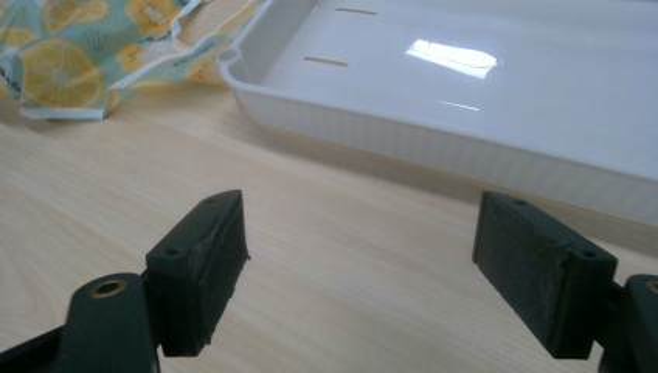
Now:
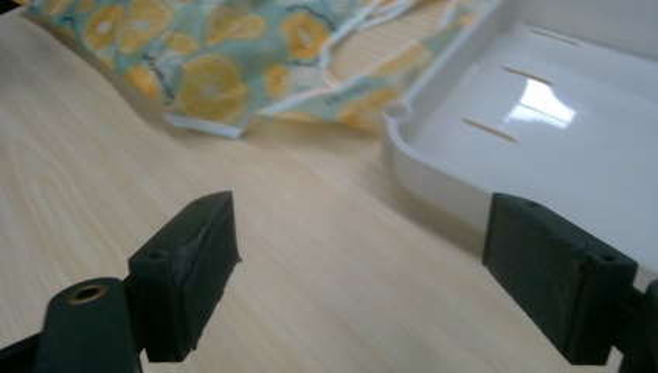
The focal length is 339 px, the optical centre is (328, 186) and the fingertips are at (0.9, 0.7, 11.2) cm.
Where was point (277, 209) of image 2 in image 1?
[147, 169]
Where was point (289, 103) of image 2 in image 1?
[139, 72]
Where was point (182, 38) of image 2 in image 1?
[19, 32]
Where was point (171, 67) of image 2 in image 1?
[9, 60]
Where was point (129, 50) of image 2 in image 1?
out of view
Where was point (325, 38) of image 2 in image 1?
[175, 12]
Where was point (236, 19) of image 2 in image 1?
[77, 6]
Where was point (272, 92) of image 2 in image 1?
[129, 70]
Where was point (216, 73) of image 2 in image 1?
[59, 58]
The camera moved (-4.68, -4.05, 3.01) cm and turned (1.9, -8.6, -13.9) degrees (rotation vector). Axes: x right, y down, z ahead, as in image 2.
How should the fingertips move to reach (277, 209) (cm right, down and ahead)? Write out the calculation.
In image 1: (147, 169)
Lens distortion: small
With the camera's turn undone = (147, 169) rotated by (-1.9, 8.6, 13.9) degrees = (215, 147)
Parallax in x = 215 - 277 = -62 px
Pixels from centre = 215 - 328 = -113 px
Depth = (focal length · move right - pixels from centre · move ahead) / parallax = (339 · (-4.68) - (-113) · 3.01) / (-62) = (-1586.52 - (-340.13)) / (-62) = -1246.39 / (-62) = 20.1 cm
Right of the camera = (x - centre x) · depth / focal length = (277 - 328) · 20.1 / 339 = -3.0 cm
Down from the camera = (y - centre y) · depth / focal length = (209 - 186) · 20.1 / 339 = 1.4 cm
From the fingertips = (right, down, depth) - fingertips = (-3.0, 1.4, 20.1) - (0.9, 0.7, 11.2) = (-3.9, 0.7, 8.9) cm
Between the fingers? no
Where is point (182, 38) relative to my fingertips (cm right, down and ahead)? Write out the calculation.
In image 1: (19, 32)
Lens distortion: small
With the camera's turn undone = (19, 32) rotated by (-1.9, 8.6, 13.9) degrees = (142, 5)
Parallax in x = 142 - 182 = -40 px
Pixels from centre = 142 - 328 = -186 px
Depth = (focal length · move right - pixels from centre · move ahead) / parallax = (339 · (-4.68) - (-186) · 3.01) / (-40) = (-1586.52 - (-559.86)) / (-40) = -1026.66 / (-40) = 25.7 cm
Right of the camera ≈ -11.2 cm
Down from the camera ≈ -11.4 cm
From the fingertips = (right, down, depth) - fingertips = (-11.2, -11.4, 25.7) - (0.9, 0.7, 11.2) = (-12.1, -12.1, 14.5) cm
Between the fingers? no
